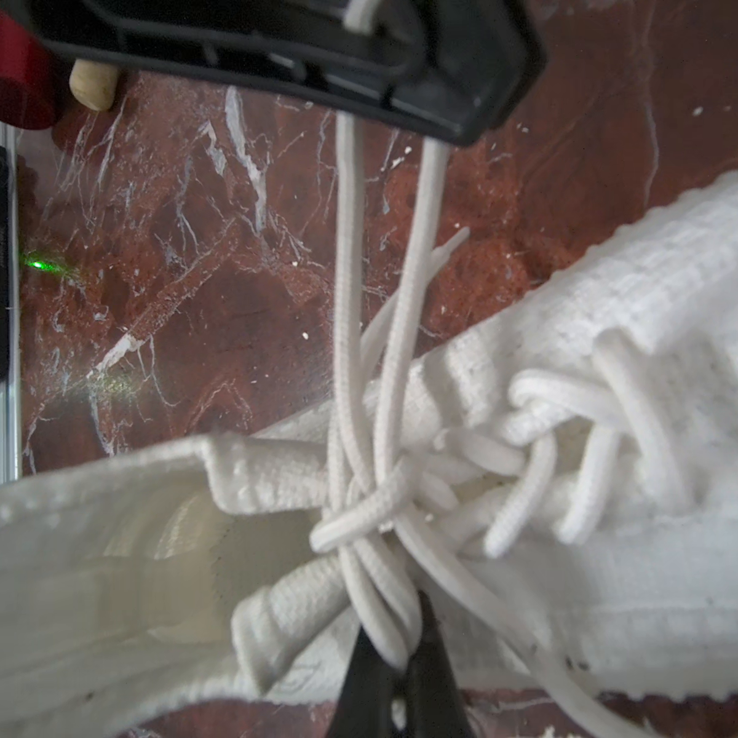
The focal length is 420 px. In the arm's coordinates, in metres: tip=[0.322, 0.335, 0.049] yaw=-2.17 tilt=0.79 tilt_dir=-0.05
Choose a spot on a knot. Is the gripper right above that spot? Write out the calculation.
Knot: at (360, 512)
Going straight down, the gripper lands at: (388, 609)
Error right in the picture ≈ 0.011 m (measured parallel to the ground, though from here the point appears left of the landing spot)
Error up in the picture ≈ 0.025 m
Picture right, in the arm's axes = (cos(yaw), sin(yaw)) = (cos(-2.17), sin(-2.17)) = (-0.564, -0.826)
Picture up, in the arm's axes = (-sin(yaw), cos(yaw)) = (0.826, -0.564)
Move = error right · picture right + error up · picture up = 0.011 · (-0.564, -0.826) + 0.025 · (0.826, -0.564) = (0.014, -0.023) m
Target = tip + move = (0.322, 0.335) + (0.014, -0.023) = (0.336, 0.312) m
Length of the move = √(0.014² + (-0.023)²) = 0.027 m
Lined up (within 0.02 m)? 0.027 ≥ 0.02, so no
